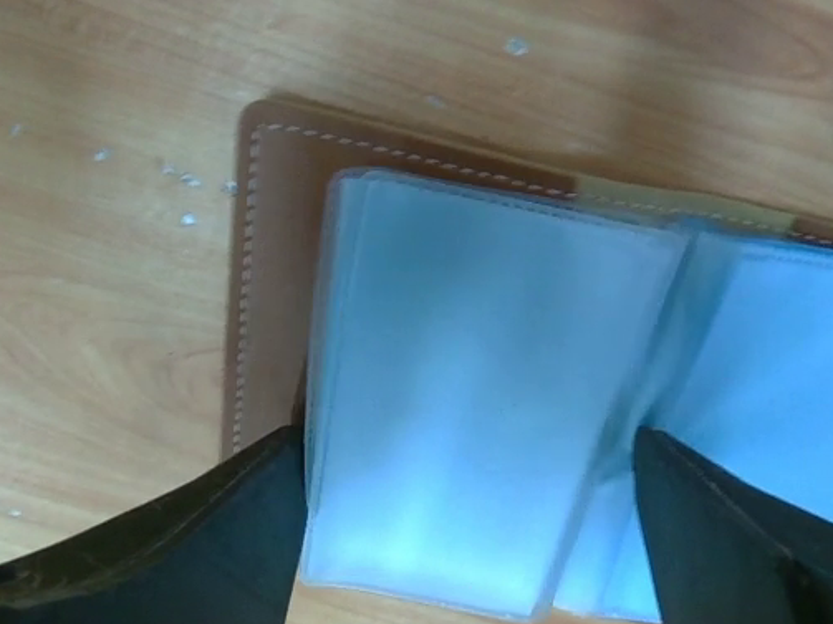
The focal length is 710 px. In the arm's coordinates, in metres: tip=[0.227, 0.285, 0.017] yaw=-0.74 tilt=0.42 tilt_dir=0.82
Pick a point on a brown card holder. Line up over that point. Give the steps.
Brown card holder: at (307, 141)
Where the gripper would land: (449, 446)
Gap right in the image ≈ -0.023 m
Gap up in the image ≈ 0.063 m
Image right, in the arm's axes = (cos(yaw), sin(yaw)) = (cos(-0.74), sin(-0.74)) = (0.738, -0.674)
Image up, in the arm's axes = (-sin(yaw), cos(yaw)) = (0.674, 0.738)
Move = gap right × image right + gap up × image up = -0.023 × (0.738, -0.674) + 0.063 × (0.674, 0.738) = (0.025, 0.062) m
Target = tip + move = (0.227, 0.285) + (0.025, 0.062) = (0.252, 0.347) m
Distance to move = √(0.025² + 0.062²) = 0.067 m
Lined up already (within 0.02 m)? 0.067 ≥ 0.02, so no
